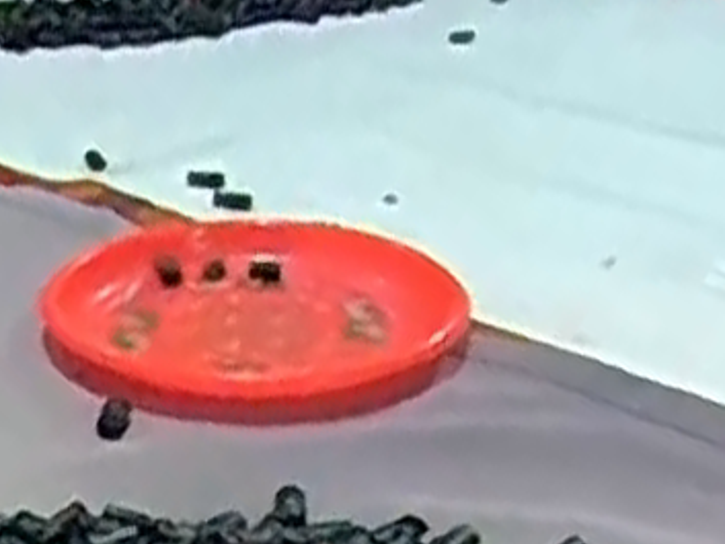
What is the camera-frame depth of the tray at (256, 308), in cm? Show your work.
Edges: (40, 321), (471, 321)
True size across the view ≈ 23.5 cm
Size in the image = 471 - 40 = 431 px
Focal length ≈ 1510 px
Depth = focal length * true size / size in the image = 1510 * 23.5 / 431 = 82.3 cm
